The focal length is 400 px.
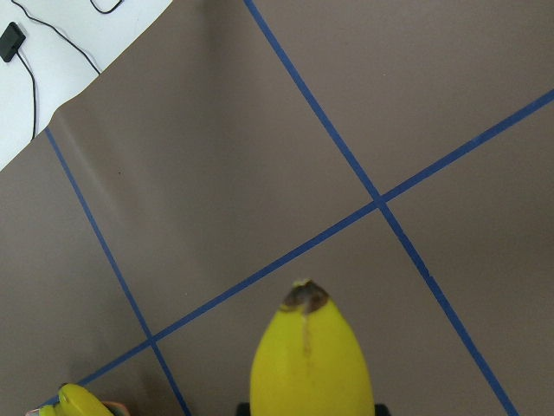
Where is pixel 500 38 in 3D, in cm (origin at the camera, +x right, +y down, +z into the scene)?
(24.5, -18.4, 43.5)

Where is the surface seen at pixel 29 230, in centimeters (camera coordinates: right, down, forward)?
(-43.3, 4.1, 69.7)

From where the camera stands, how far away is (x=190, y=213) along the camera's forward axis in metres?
0.580

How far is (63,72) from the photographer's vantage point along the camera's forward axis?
2.629 feet

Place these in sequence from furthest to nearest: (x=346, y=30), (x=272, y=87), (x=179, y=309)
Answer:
1. (x=179, y=309)
2. (x=272, y=87)
3. (x=346, y=30)

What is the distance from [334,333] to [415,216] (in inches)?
14.70

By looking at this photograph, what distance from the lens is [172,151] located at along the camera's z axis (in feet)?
1.930

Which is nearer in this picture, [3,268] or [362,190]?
[362,190]

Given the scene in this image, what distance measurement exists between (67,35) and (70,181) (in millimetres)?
340

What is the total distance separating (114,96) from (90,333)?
38.4cm

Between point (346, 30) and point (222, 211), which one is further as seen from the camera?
point (222, 211)

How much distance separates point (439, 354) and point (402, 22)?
0.393 meters

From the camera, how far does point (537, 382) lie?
43.1 centimetres

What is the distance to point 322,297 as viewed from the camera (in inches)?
5.28

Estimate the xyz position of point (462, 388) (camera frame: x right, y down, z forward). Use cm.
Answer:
(21.3, 20.9, 45.7)

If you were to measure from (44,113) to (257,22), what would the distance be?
541mm

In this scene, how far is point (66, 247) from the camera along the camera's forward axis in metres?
0.668

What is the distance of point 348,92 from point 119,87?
357mm

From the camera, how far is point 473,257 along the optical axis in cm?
45.1

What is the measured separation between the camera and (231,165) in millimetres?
555

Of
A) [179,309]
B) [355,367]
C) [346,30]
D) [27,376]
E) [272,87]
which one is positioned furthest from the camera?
[27,376]

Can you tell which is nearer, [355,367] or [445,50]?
[355,367]

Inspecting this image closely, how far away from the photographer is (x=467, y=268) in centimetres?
45.3
